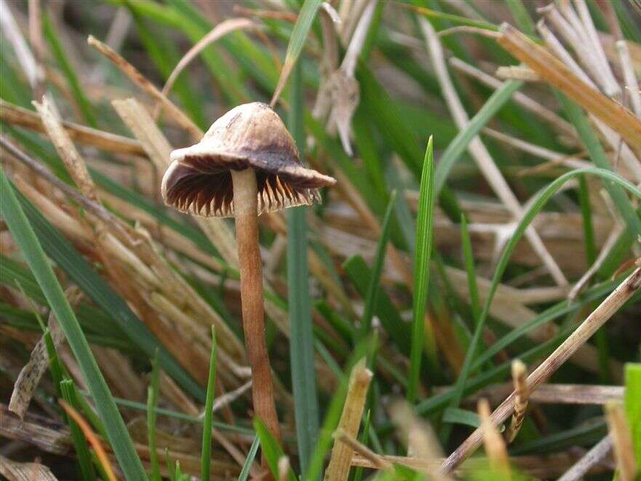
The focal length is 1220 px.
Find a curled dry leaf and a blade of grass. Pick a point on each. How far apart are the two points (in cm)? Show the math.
Curled dry leaf: at (38, 361), depth ~ 15.1 cm
Blade of grass: at (302, 297), depth ~ 16.4 cm
Gap across the image ~ 3.3 cm
Depth gap = 16.4 - 15.1 = 1.3 cm
Distance = sqrt(gap across the image**2 + depth gap**2) = sqrt(3.3**2 + 1.3**2) = 3.5 cm
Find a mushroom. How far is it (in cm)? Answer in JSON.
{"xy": [244, 192], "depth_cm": 14.1}
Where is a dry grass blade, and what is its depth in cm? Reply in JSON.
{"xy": [572, 342], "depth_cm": 13.8}
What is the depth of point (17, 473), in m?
0.145
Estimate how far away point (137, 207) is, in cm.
19.0
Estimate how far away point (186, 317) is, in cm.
16.8
